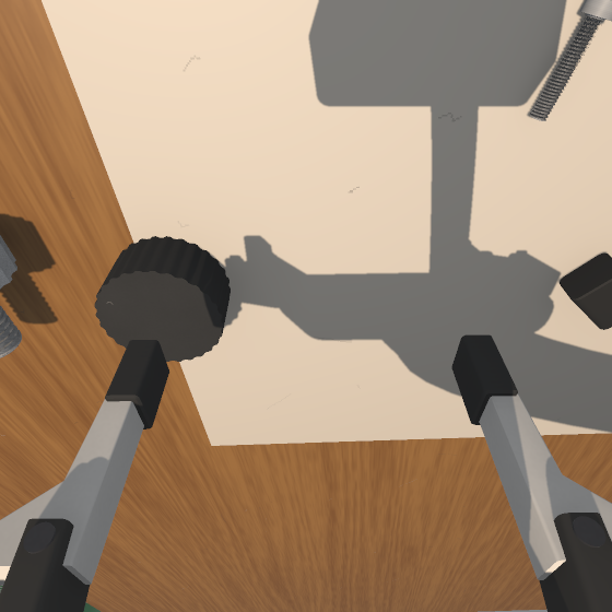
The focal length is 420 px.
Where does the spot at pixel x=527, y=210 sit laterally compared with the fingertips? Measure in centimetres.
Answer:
9.0 cm right.
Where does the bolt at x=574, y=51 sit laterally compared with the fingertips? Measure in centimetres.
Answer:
8.1 cm right.
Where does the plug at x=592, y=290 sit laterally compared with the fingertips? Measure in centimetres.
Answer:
12.2 cm right.
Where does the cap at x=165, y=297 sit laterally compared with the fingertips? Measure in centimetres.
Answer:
5.7 cm left.
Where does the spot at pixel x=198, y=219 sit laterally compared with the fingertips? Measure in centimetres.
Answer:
4.5 cm left.
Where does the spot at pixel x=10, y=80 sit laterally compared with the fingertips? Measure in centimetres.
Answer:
9.9 cm left.
